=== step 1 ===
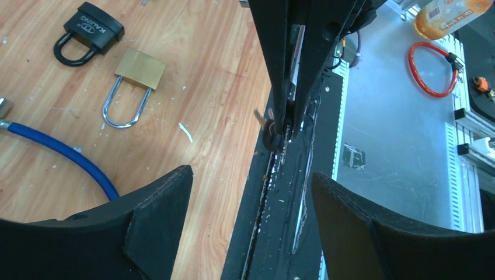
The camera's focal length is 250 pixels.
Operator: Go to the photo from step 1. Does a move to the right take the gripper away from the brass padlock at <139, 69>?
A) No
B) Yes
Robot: B
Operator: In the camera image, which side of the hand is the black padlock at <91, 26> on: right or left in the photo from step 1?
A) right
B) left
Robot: B
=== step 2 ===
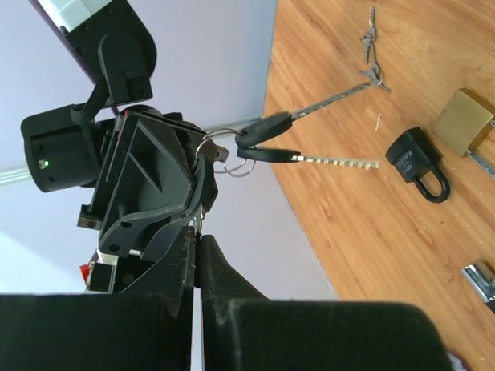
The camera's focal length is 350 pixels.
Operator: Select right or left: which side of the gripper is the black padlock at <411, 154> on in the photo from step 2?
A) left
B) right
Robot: B
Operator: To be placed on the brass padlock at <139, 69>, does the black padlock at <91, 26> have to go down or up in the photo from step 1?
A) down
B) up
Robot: A
